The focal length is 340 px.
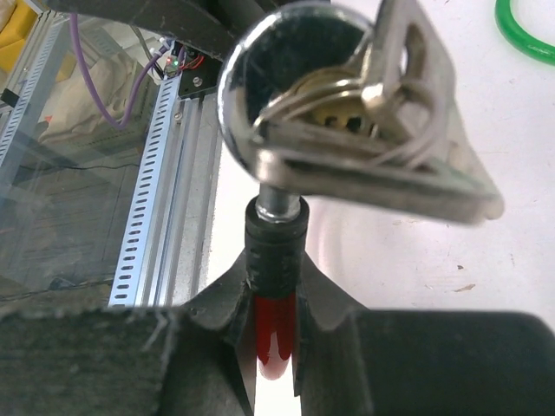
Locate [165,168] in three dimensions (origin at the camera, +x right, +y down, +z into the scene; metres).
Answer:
(-0.146, -0.054, 0.434)

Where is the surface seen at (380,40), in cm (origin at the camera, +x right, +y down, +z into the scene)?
(1.9, -3.1, 6.2)

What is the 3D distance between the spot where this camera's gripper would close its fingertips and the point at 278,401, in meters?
0.184

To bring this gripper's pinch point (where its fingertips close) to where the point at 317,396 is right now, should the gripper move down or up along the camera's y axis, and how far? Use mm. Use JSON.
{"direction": "down", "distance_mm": 18}

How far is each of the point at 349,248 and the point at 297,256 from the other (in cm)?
21.9

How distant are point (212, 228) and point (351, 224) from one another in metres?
0.149

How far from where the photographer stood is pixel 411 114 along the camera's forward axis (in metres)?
0.064

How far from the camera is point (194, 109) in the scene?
462 mm

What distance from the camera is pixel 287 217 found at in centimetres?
8.4

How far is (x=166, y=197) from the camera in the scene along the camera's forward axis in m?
0.414

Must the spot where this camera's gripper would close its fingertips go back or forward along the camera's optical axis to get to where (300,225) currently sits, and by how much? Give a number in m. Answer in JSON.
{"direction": "back", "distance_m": 0.063}

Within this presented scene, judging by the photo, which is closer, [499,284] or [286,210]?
[286,210]

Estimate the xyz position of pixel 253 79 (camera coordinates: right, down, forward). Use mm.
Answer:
(-5, -27, 69)

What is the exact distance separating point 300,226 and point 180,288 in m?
0.298

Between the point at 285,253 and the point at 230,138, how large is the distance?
34 millimetres

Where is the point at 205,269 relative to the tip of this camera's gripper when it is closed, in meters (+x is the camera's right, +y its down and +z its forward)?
(-0.075, 0.044, 0.201)

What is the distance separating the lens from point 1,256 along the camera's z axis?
489 millimetres

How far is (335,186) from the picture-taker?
0.066 m

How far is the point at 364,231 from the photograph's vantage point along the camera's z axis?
0.993 feet

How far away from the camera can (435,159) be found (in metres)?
0.067

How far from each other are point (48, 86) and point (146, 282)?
0.582 metres

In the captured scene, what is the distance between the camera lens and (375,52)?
6.1 centimetres

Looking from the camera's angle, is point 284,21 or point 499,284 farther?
point 499,284

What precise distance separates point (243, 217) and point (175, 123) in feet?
0.645

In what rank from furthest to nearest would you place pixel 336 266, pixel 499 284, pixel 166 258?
pixel 166 258, pixel 336 266, pixel 499 284

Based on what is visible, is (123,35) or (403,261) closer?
(403,261)

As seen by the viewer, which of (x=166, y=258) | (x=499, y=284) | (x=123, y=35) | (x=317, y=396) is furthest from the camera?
(x=123, y=35)
